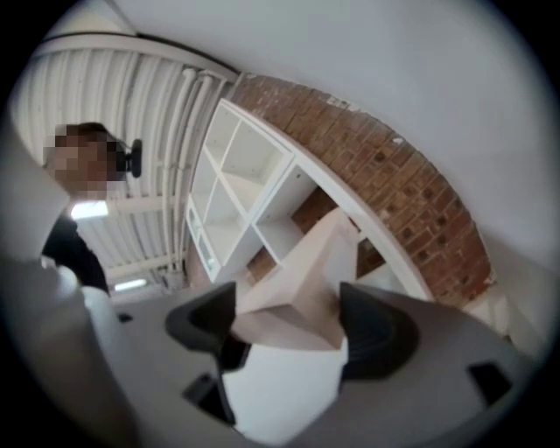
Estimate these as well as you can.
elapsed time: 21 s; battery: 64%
Can you tell how far pixel x=360, y=150 is from the camera? Answer in cm. Round it.

roughly 44 centimeters

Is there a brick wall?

Yes, there is a brick wall.

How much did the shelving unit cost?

Can't tell from the photo.

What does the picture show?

A fisheye view from a gripper holding a pale object, with a white cubby shelf, a brick wall and a person wearing something dark on their head in the background.

Which one is farther, camera-wise: pixel x=171, y=206 or the shelf @ x=246, y=193?

pixel x=171, y=206

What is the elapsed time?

The elapsed time is 21 s.

I want to know how far pixel x=257, y=276 is from the camera. Answer in cm. Round it.

roughly 95 centimeters

